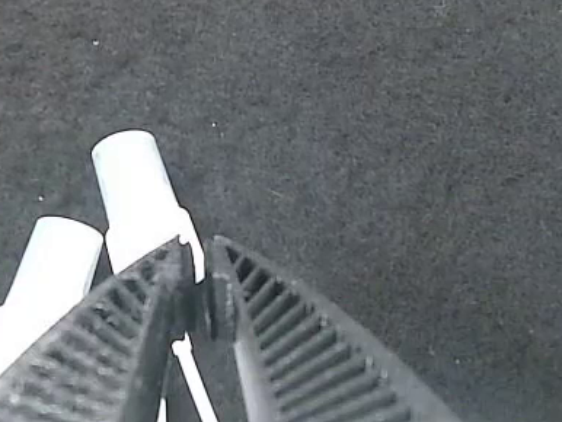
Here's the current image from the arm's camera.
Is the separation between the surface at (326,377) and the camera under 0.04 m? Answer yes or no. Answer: No
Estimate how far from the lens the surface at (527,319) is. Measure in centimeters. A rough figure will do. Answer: It's about 17 cm away.
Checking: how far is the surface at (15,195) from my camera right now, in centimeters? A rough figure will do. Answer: It's roughly 18 cm from the lens.
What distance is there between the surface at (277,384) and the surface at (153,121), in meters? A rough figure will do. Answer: Around 0.11 m.
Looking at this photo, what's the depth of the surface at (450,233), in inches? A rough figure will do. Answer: I'd estimate 7 in.
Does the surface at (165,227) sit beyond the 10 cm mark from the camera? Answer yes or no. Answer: Yes
